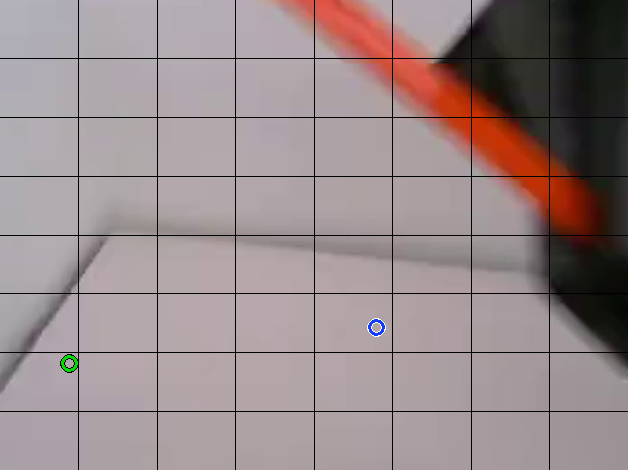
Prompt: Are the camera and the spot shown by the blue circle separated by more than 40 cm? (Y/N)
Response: Y

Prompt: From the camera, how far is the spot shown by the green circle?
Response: Depth: 67.4 cm.

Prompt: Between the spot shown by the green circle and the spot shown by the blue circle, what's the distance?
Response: Looks like 31.4 cm.

